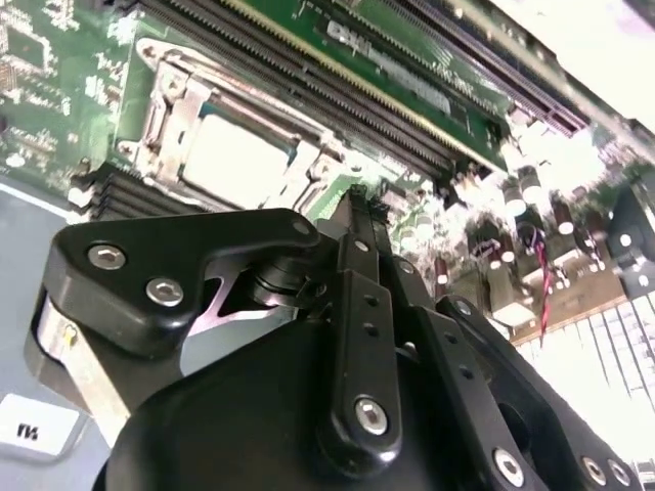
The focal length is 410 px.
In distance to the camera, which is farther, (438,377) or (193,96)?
(193,96)

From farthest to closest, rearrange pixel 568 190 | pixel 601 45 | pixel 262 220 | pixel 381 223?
1. pixel 568 190
2. pixel 381 223
3. pixel 262 220
4. pixel 601 45

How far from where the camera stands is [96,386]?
68 millimetres

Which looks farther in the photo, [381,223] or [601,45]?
[381,223]

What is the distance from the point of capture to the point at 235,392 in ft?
0.210

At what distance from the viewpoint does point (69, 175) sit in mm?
213

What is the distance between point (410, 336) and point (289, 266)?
3.6cm

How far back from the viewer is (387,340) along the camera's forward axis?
0.081m

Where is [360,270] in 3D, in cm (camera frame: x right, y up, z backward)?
(0.9, -0.7, -10.9)

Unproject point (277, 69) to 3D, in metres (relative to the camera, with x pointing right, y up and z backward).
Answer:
(-0.018, 0.065, -0.150)

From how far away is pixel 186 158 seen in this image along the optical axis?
0.182m

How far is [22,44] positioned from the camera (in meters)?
0.160

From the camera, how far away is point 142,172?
0.195 m

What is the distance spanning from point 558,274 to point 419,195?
0.077 meters

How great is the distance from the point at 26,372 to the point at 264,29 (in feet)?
0.590

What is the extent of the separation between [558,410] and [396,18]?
4.79 inches

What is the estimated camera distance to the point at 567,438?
7.9 cm

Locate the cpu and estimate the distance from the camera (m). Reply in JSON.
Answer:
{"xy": [233, 160], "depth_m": 0.178}
